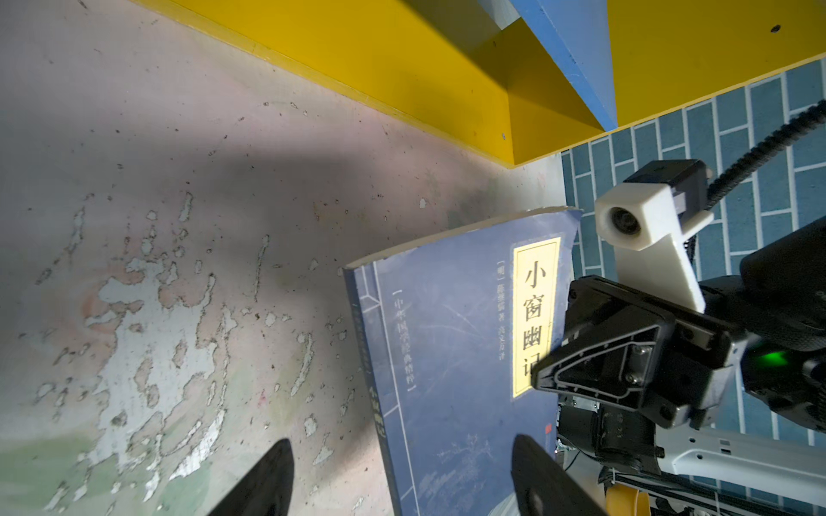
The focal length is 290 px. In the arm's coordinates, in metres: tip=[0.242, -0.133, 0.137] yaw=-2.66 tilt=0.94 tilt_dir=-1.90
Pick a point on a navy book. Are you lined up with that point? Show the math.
Navy book: at (460, 298)
Spot straight below the gripper: (254, 388)
Error right in the picture ≈ 0.050 m
Error up in the picture ≈ 0.048 m
Picture right, in the arm's axes = (cos(yaw), sin(yaw)) = (cos(-2.66), sin(-2.66)) = (-0.886, -0.463)
Picture up, in the arm's axes = (-sin(yaw), cos(yaw)) = (0.463, -0.886)
Move = error right × picture right + error up × picture up = 0.050 × (-0.886, -0.463) + 0.048 × (0.463, -0.886) = (-0.022, -0.066) m
Target = tip + move = (0.242, -0.133) + (-0.022, -0.066) = (0.220, -0.199) m
Distance to move = √((-0.022)² + (-0.066)²) = 0.070 m
Lined up (within 0.02 m)? 0.070 ≥ 0.02, so no
